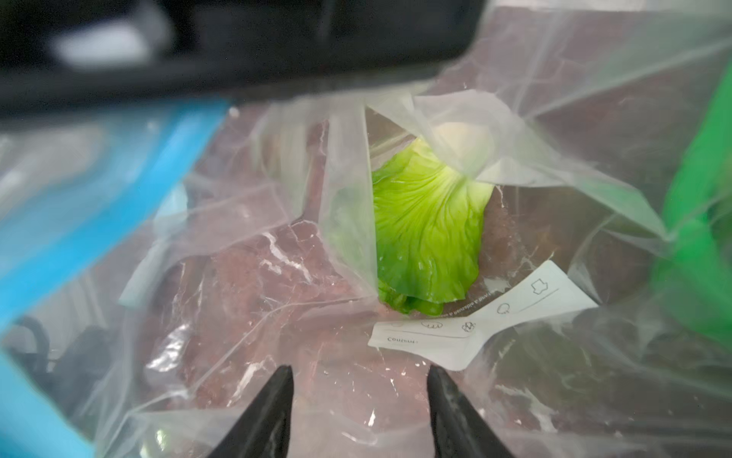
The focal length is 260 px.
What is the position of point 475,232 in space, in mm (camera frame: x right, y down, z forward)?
(95, 1, 208)

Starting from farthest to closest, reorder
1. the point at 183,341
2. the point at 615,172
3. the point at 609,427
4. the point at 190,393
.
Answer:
the point at 183,341
the point at 190,393
the point at 615,172
the point at 609,427

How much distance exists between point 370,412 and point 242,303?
0.623 ft

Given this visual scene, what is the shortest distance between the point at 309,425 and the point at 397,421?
0.08 metres

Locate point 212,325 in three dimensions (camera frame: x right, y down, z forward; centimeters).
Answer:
(-17.9, 10.8, 31.6)

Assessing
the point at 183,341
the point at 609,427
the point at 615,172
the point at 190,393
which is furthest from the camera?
the point at 183,341

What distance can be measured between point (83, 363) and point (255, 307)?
261 mm

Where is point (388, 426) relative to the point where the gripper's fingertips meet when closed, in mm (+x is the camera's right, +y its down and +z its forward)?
(26, 104, 123)

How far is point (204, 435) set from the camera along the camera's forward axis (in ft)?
0.87

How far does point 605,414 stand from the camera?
182 millimetres

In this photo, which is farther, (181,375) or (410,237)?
(181,375)

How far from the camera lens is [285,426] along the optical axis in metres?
0.09

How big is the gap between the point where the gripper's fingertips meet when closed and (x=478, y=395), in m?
0.17

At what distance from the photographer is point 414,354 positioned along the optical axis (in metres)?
0.23

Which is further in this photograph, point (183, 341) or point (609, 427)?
point (183, 341)

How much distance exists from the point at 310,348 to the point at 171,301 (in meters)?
0.23

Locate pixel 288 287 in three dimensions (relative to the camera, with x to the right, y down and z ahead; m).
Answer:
(-0.082, 0.062, 0.305)

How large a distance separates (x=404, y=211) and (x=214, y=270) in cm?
28.6

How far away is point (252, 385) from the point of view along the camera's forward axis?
0.27 metres

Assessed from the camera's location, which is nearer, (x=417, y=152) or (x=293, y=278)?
(x=417, y=152)

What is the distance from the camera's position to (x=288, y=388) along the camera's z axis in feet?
0.29

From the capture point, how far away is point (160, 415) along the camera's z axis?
0.29 m

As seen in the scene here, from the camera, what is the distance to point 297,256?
32.0cm

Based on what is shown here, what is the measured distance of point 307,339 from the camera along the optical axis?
0.27m

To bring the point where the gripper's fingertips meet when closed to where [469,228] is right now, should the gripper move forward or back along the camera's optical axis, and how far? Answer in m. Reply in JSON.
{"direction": "forward", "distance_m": 0.110}

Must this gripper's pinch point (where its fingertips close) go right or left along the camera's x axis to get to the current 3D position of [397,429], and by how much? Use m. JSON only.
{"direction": "right", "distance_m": 0.033}

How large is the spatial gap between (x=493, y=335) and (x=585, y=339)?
2.58 inches
